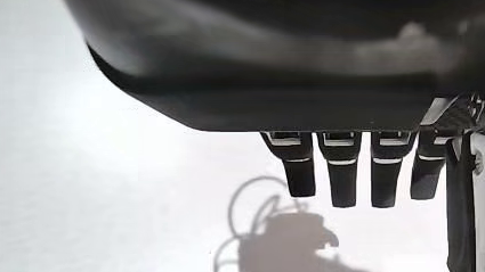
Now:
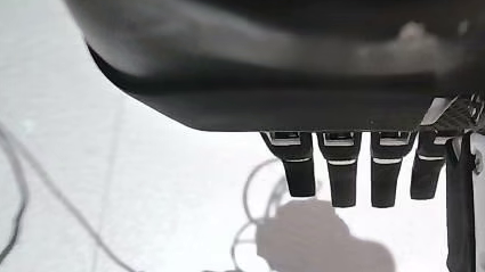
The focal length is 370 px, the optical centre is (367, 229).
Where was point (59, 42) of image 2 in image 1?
out of view
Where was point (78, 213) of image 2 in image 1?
out of view
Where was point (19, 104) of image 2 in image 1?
out of view
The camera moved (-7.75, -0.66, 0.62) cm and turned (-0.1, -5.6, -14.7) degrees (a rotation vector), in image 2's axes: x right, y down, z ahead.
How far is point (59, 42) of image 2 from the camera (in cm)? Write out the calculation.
Same point in image 1: out of view, so can't triangulate
Depth by eye ~ 49.0 cm
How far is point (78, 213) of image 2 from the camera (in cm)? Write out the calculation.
Same point in image 1: out of view, so can't triangulate
Depth by eye ~ 48.6 cm
